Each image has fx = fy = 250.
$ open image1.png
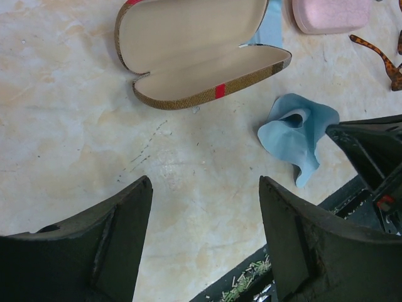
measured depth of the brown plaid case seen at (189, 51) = 23.6 cm
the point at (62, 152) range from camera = 17.9 cm
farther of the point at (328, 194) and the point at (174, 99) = The point at (328, 194)
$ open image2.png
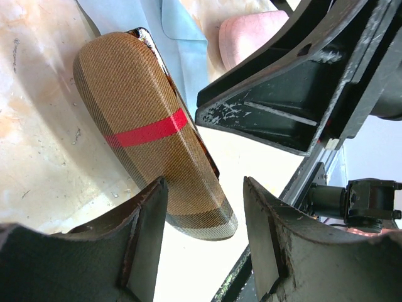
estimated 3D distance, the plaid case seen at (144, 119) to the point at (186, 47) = 13.8 cm
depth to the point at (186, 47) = 23.8 cm
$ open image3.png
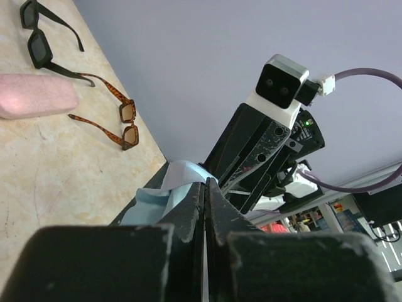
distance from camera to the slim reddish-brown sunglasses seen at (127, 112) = 61.7 cm
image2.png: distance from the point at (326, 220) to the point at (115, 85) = 49.2 cm
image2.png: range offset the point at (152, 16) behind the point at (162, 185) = 7.5 cm
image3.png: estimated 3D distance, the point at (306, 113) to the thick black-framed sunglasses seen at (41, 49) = 45.0 cm
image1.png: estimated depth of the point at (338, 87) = 36.3 cm
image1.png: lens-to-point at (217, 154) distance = 24.8 cm
